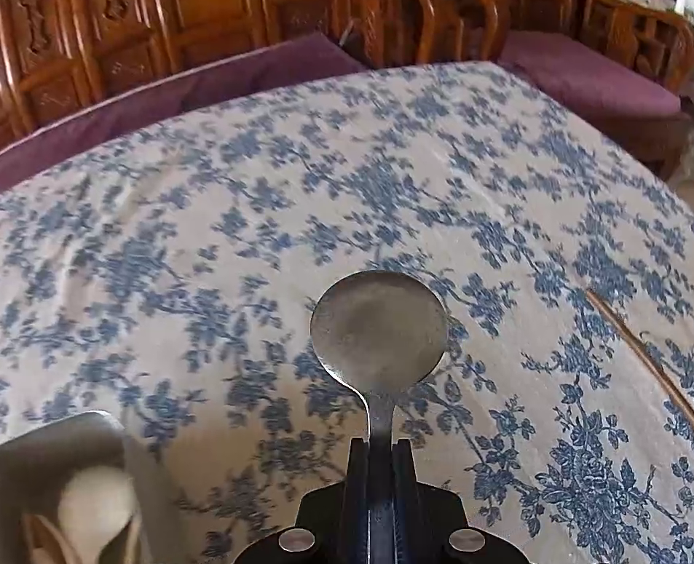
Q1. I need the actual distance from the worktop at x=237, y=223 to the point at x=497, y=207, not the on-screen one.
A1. 23.0 centimetres

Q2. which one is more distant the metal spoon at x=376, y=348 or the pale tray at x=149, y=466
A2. The pale tray

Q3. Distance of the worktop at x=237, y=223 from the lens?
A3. 38.3 centimetres

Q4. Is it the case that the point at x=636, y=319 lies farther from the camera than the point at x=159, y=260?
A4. No

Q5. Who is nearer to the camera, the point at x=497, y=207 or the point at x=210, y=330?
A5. The point at x=210, y=330

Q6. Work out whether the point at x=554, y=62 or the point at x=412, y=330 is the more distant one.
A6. The point at x=554, y=62

